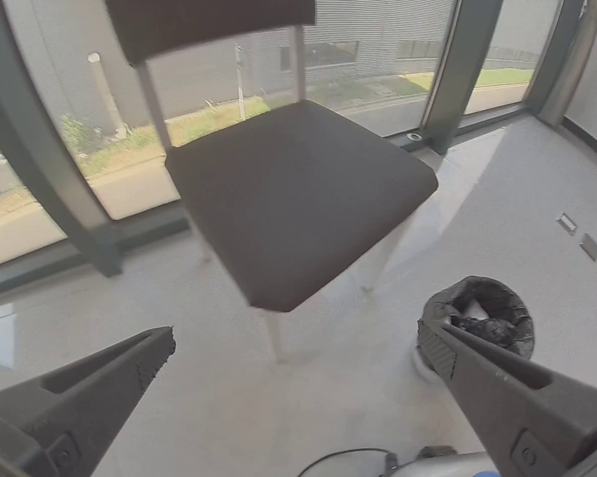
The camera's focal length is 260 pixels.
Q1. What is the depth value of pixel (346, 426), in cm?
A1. 56.5 cm

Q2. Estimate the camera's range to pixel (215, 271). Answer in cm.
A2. 78.0 cm

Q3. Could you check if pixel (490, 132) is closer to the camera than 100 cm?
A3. No

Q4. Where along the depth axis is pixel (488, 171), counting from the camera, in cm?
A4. 112.9 cm

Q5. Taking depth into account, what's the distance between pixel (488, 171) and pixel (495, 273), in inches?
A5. 24.2 in

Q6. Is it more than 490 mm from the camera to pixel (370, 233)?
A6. No

